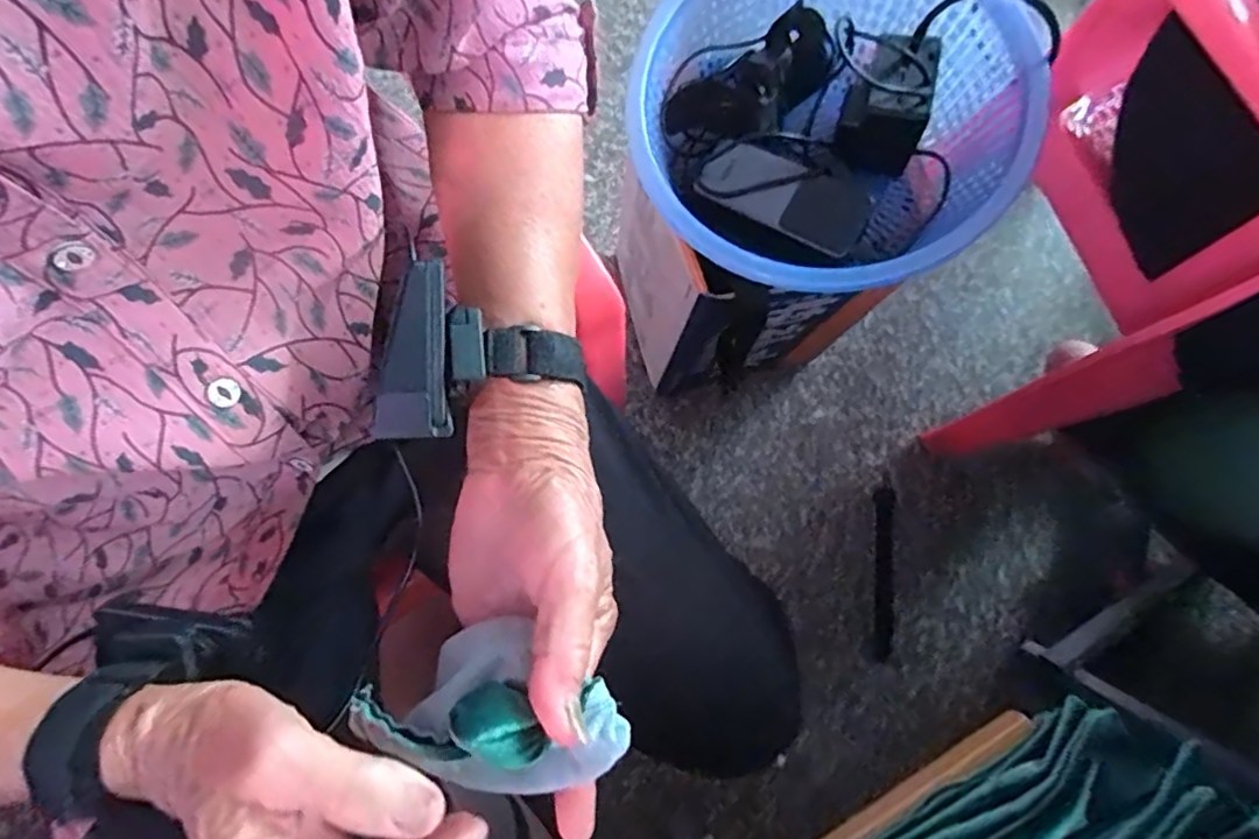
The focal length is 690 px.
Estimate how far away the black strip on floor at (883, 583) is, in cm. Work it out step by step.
Endpoints: (884, 481), (883, 663)
Physical size ≈ 22.1 cm
Apparent size = √((884 - 883)² + (663 - 481)²) = 182 px
Depth = focal length · physical size / apparent size = 690 · 22.1 / 182 = 83.8 cm
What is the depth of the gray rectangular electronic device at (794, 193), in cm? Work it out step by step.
Endpoints: (707, 157), (864, 230)
Physical size ≈ 13.5 cm
Apparent size = √((864 - 707)² + (230 - 157)²) = 173 px
Depth = focal length · physical size / apparent size = 690 · 13.5 / 173 = 53.8 cm
